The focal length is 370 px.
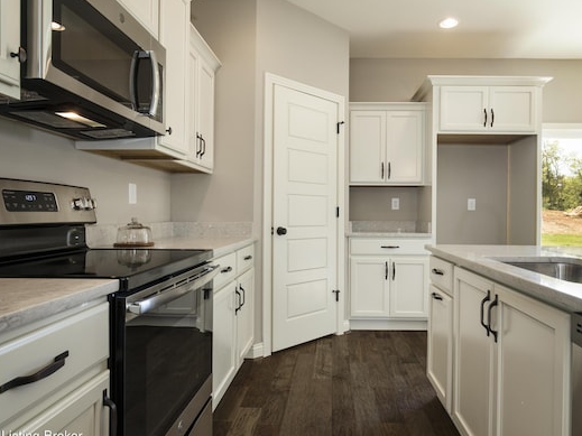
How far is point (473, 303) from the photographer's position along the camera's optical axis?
1.44m

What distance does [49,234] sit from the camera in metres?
1.50

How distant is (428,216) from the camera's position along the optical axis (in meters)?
3.37

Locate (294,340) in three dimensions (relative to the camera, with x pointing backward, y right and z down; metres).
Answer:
(-2.90, 0.03, 0.97)

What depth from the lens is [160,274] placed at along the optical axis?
47.5 inches

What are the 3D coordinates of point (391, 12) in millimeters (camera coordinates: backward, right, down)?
(-3125, 879, -1777)

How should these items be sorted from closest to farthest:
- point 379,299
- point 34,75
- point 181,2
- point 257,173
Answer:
point 34,75 → point 181,2 → point 257,173 → point 379,299

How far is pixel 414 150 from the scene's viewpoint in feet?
11.6

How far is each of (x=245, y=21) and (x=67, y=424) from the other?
2781mm

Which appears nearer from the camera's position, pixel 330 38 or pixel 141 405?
pixel 141 405

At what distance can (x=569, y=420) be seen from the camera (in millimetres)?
842

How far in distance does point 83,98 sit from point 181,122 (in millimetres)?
939

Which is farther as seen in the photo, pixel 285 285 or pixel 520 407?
pixel 285 285

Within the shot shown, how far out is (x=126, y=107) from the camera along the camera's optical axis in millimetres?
1469

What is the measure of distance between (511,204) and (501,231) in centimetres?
31

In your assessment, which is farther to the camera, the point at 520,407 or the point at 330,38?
the point at 330,38

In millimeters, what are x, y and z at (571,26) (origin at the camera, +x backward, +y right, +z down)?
(-3211, 2583, -1766)

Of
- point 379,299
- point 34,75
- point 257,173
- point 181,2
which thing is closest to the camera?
point 34,75

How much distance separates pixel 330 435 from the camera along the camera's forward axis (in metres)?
1.77

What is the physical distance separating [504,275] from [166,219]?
90.5 inches

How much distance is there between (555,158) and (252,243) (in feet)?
11.5

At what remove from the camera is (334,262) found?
125 inches

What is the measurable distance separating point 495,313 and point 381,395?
116cm
